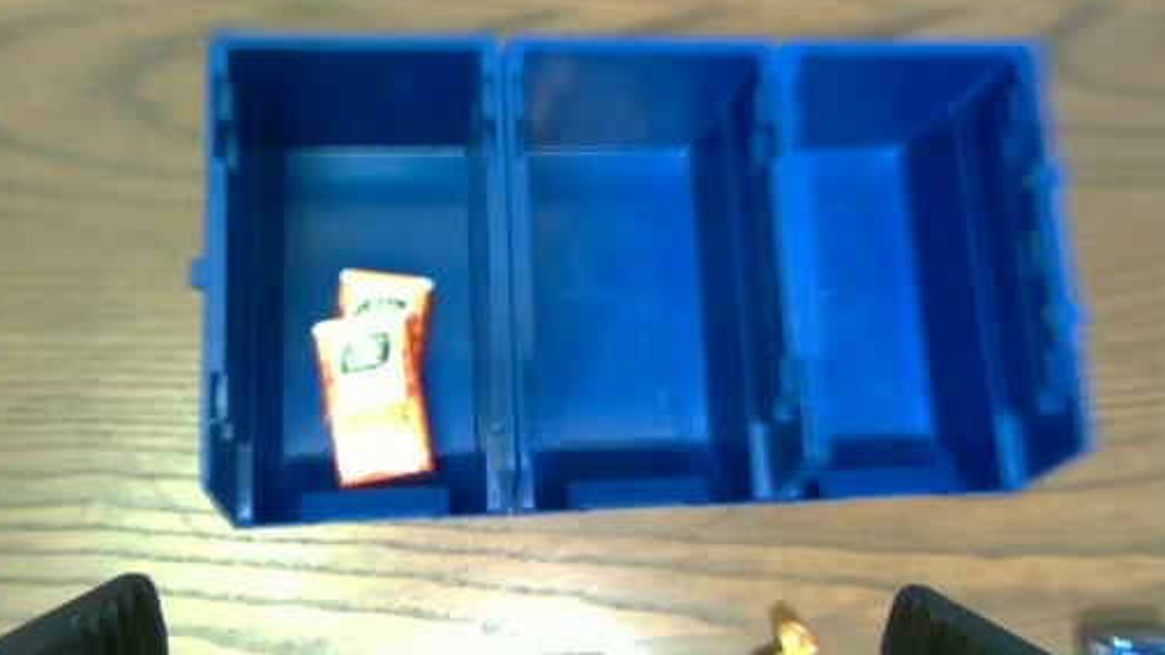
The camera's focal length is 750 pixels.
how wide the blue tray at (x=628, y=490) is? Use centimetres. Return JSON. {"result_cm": 17.1}
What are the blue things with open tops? They are plastic storage bins placed side by side.
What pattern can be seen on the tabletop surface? Wood grain lines
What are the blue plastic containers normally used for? Storing and sorting small items
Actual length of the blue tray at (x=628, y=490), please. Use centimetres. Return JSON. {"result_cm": 29.8}
